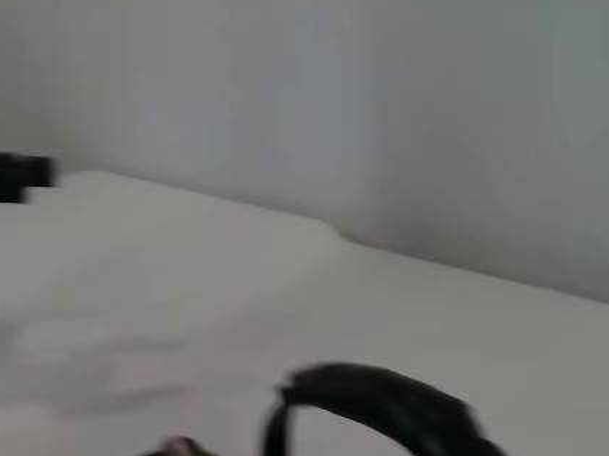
Estimate the distance from the camera to the spot at pixel (350,145).
=> 0.760 m
How far is the spot at pixel (385,336) from me, looking through this camera?
=> 0.594 m
Say how much deeper the spot at pixel (12,100) sits than the spot at pixel (420,89).
=> 0.435 m
How far apart, point to point, are the spot at pixel (350,145) and the spot at pixel (551,170)?
=> 0.190 m
Going by depth from the camera, is the spot at pixel (551,170) the nearer one relative to the spot at pixel (418,228)?
=> yes
